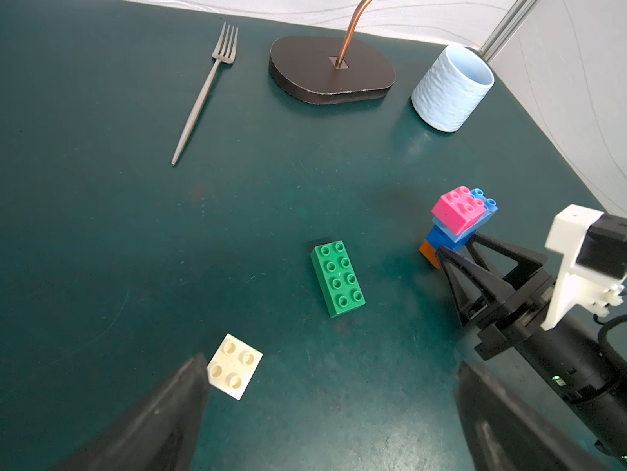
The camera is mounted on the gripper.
The distance from the camera to point x=55, y=43 comes out to 293 mm.
The distance from the camera to point x=525, y=127 is 517 mm.
Seen from the camera, of point x=337, y=424 and point x=241, y=106 the further one is point x=241, y=106.
In camera coordinates, point x=180, y=38 has a depth of 347 mm.
The camera is separated from point x=408, y=219 by 327 mm.
The image puts point x=217, y=52 at a depth of 355 mm.
The Euclidean distance from point x=55, y=43 to point x=337, y=424 measures 446 mm.
